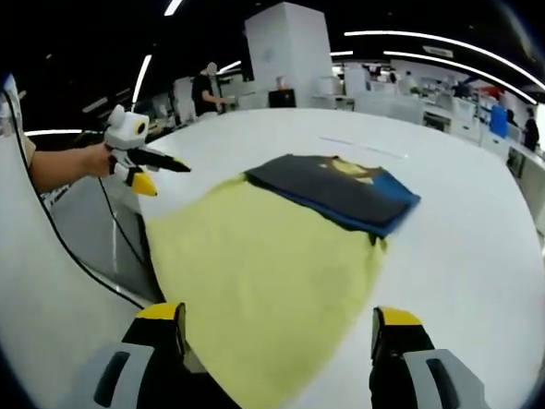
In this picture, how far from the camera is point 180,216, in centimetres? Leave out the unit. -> 34.1
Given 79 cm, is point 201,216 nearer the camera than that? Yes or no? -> Yes.
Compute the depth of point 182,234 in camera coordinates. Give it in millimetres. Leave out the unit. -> 296
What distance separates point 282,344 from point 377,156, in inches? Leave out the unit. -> 18.5
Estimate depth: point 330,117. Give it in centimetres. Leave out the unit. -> 90.3
